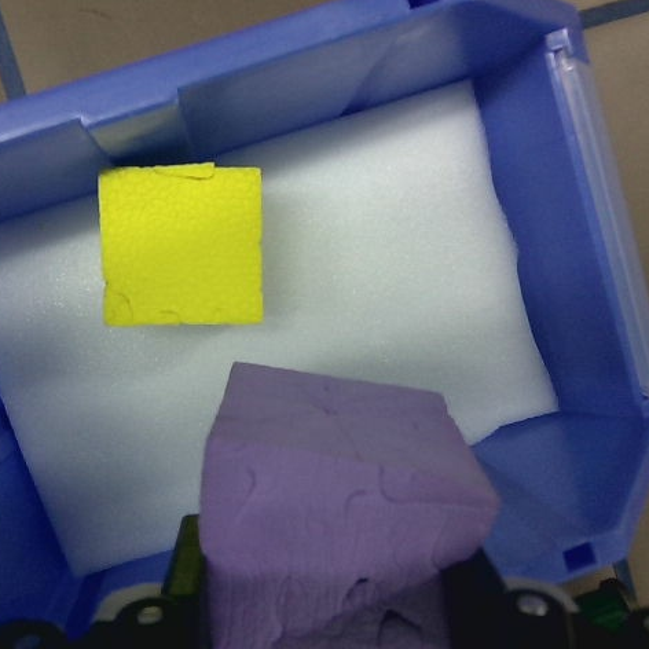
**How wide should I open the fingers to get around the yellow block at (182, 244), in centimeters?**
Looks like 6.0 centimeters.

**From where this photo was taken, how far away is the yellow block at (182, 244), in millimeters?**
The camera is 238 millimeters from the yellow block at (182, 244).

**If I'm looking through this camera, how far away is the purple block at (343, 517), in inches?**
Roughly 5.0 inches from the viewpoint.

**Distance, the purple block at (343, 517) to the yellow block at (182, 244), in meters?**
Roughly 0.139 meters in a straight line.

